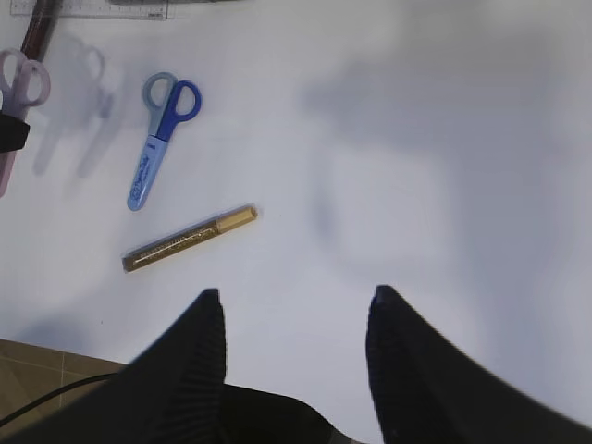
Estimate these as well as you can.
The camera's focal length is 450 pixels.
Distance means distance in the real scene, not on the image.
distance from the spot at pixel (400, 69) to the spot at pixel (205, 44) is roughly 0.17 m
The spot at pixel (315, 361) lies at roughly 0.37 m from the camera.
The camera is separated from the spot at pixel (423, 141) by 0.35 m.
The photo places the spot at pixel (205, 44) at a depth of 0.39 m.
A straight line from the spot at pixel (527, 212) to the spot at pixel (270, 169) would be 0.20 m long.
From the lens, the spot at pixel (400, 69) is about 0.35 m away.
